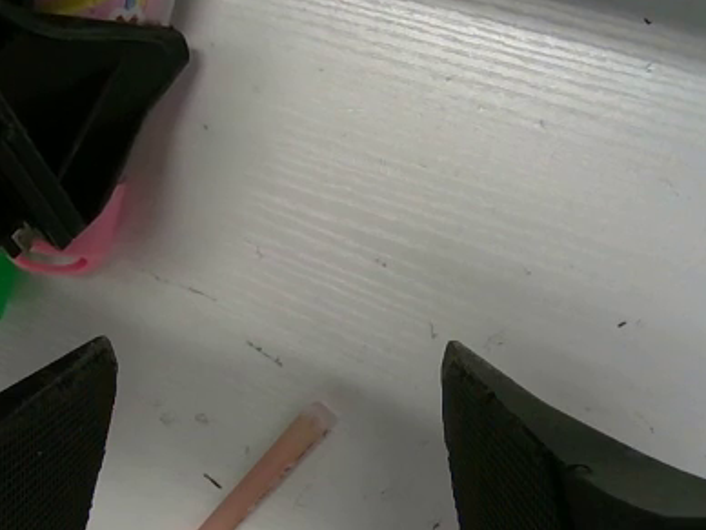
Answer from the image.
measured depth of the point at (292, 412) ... 27.7cm
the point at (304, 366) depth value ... 27.3cm
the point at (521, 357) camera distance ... 25.5cm
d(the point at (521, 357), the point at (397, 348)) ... 4.4cm
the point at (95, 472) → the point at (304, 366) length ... 14.1cm
